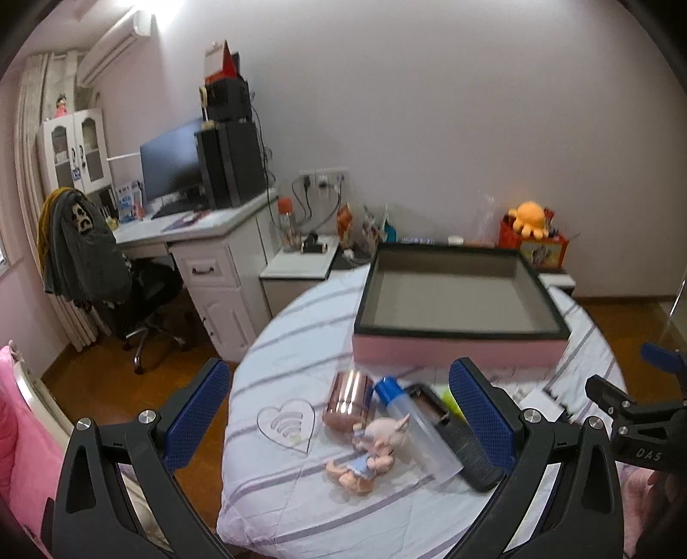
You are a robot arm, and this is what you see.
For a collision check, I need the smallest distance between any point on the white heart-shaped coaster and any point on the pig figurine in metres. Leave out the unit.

0.04

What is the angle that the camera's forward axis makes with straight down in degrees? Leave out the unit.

58

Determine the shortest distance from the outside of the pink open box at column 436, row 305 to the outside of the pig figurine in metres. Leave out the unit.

0.10

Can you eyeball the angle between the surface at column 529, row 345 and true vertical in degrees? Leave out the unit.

5

